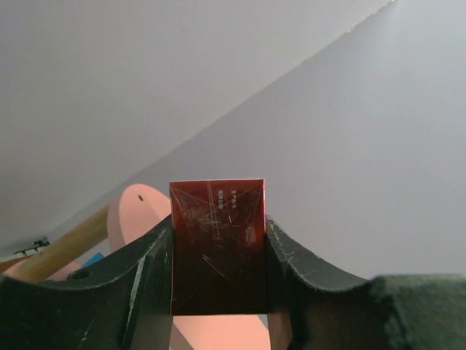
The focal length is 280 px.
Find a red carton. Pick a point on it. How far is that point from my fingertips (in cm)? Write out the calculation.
Where the fingertips would meet: at (221, 224), depth ≈ 14.8 cm
Red carton: at (217, 214), depth ≈ 12.5 cm
Forward = object depth − fingertip depth = 12.5 − 14.8 = -2.3 cm
Right of the fingertips ≈ -0.1 cm
Down from the fingertips ≈ -0.8 cm
Total distance = √(forward² + right² + down²) = √((-2.3)² + (-0.1)² + (-0.8)²) = 2.4 cm
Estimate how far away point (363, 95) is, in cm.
58.3
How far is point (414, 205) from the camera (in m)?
0.554
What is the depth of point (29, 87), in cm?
25.7
